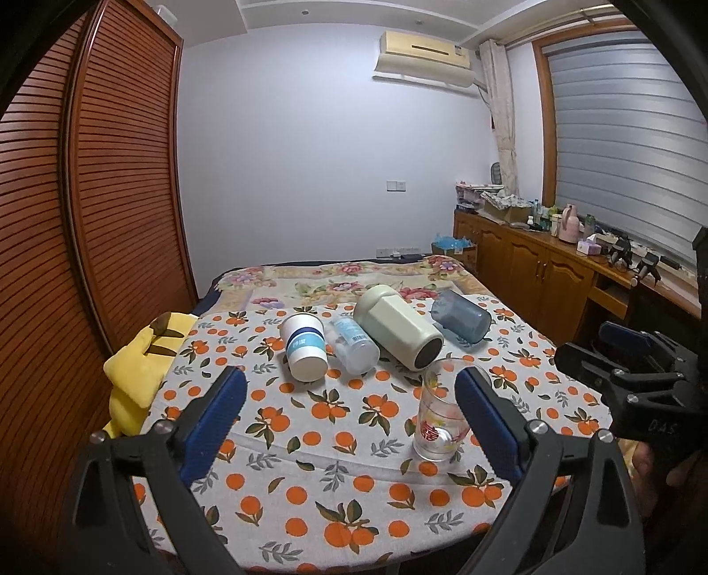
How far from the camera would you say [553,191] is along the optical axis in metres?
1.583

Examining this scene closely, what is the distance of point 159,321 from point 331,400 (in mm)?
548

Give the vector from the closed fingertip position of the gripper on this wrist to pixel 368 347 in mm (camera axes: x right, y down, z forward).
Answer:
(23, 38, 239)

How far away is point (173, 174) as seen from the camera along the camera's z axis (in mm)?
995

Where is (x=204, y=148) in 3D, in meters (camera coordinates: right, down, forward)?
(-1.213, -1.200, 1.759)

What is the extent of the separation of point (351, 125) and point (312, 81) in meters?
0.524

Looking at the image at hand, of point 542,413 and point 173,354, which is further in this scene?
point 173,354

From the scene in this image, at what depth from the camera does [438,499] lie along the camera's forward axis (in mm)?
200

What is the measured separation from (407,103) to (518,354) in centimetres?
230.1

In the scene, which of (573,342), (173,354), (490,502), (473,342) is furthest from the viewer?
(573,342)

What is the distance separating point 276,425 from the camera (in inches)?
11.42

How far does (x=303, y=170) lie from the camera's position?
2017 millimetres

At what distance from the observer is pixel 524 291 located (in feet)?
5.106

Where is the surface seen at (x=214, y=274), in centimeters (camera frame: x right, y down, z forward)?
(-124.6, -17.5, 223.5)

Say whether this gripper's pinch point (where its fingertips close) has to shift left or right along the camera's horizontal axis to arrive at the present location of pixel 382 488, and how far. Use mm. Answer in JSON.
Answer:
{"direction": "right", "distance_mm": 30}

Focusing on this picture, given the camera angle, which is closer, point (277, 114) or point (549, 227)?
point (549, 227)

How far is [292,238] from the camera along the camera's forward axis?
7.353ft

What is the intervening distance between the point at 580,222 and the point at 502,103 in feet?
4.046

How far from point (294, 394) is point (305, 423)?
0.053m

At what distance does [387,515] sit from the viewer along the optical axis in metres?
0.189

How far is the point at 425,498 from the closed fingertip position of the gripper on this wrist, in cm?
19.4

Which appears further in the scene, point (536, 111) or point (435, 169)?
point (435, 169)

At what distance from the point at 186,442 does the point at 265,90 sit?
2.412 m

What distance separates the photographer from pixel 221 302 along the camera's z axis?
1.102 meters

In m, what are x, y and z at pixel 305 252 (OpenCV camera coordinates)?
(-0.404, -0.363, 2.316)

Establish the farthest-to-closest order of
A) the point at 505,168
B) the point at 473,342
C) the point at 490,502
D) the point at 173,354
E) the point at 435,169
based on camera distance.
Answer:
the point at 435,169 → the point at 505,168 → the point at 173,354 → the point at 473,342 → the point at 490,502

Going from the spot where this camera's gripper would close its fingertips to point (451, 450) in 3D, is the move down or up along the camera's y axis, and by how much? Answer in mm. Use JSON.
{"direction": "down", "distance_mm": 123}
